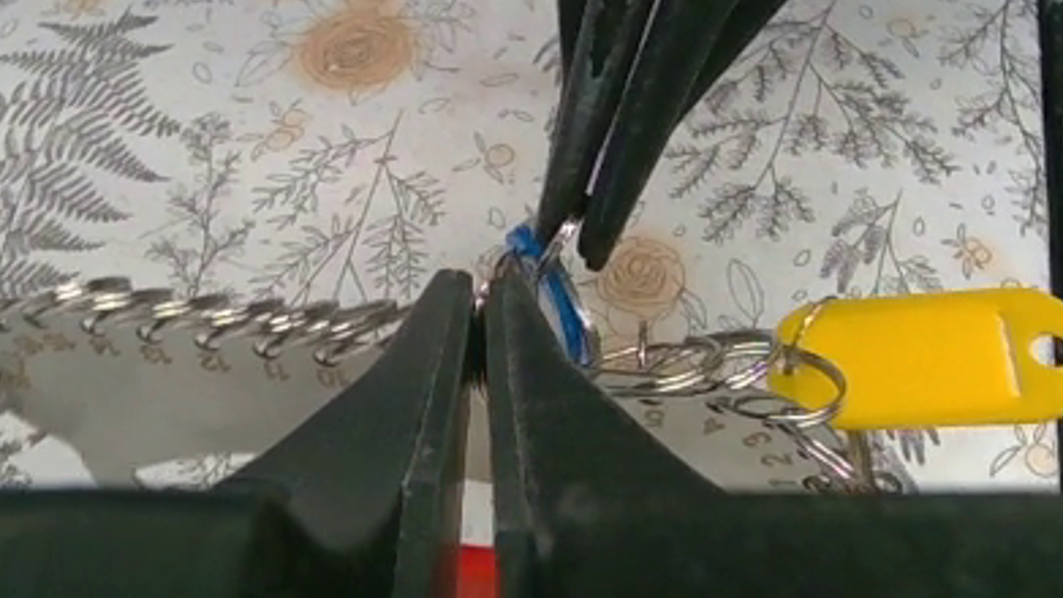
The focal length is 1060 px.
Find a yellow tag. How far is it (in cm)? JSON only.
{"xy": [1004, 352], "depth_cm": 15.7}
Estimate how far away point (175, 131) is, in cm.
36.9
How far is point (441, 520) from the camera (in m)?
0.08
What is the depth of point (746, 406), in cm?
15.4
